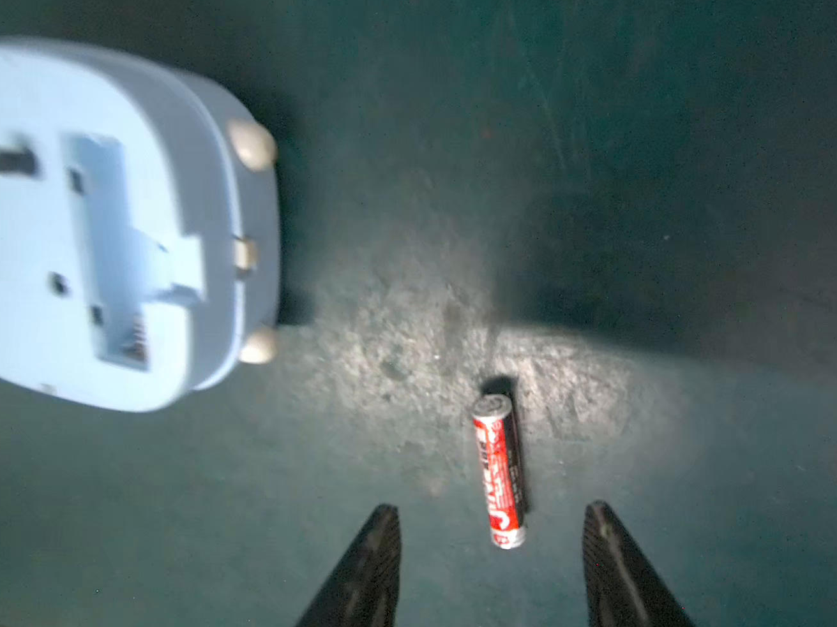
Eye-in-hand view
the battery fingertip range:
0.046 m
